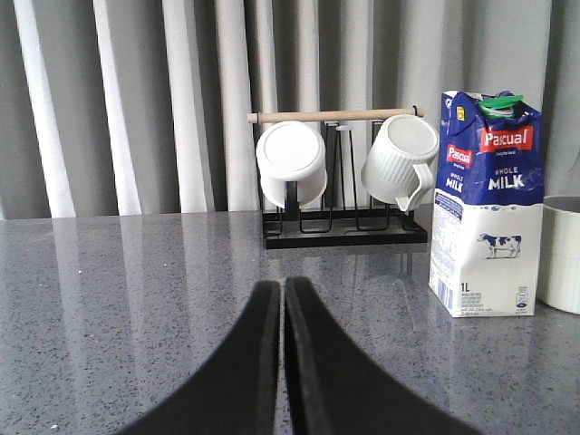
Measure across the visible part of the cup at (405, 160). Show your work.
Physical span ≈ 11.7 cm
Edges: (386, 202), (424, 120)
Span in pixels = √((424 − 386)² + (202 − 120)²) = 90 px
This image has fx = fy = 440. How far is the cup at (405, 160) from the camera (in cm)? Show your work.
Distance from the camera = focal length × physical span ÷ span in pixels = 440 × 11.7 ÷ 90 = 57.2 cm
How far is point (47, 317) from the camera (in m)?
0.44
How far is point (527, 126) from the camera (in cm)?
37.1
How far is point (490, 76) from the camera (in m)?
0.78
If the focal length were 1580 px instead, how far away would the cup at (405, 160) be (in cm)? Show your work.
Distance from the camera = focal length × physical span ÷ span in pixels = 1580 × 11.7 ÷ 90 = 205.4 cm
